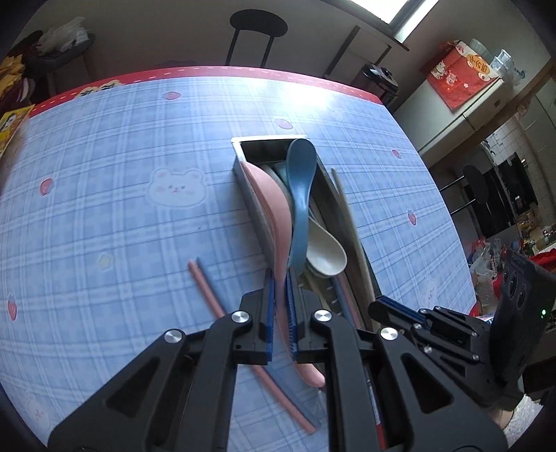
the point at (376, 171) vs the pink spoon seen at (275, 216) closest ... pink spoon seen at (275, 216)
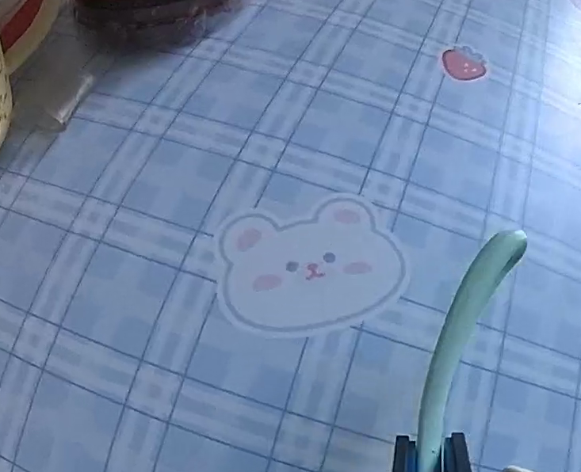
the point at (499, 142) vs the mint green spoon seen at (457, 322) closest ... mint green spoon seen at (457, 322)
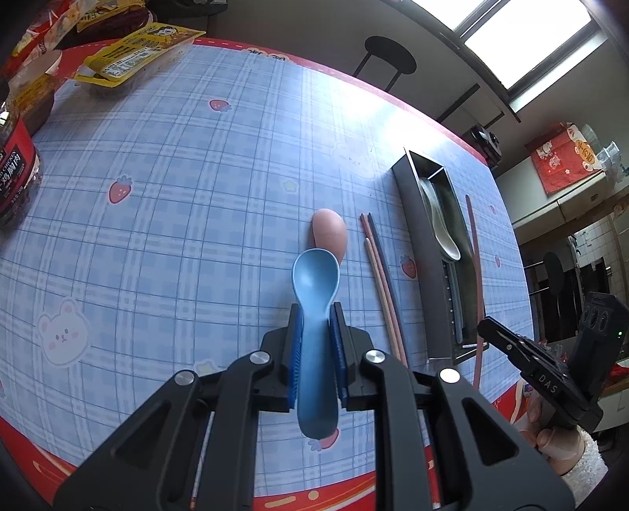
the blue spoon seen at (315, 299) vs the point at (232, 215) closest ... blue spoon seen at (315, 299)
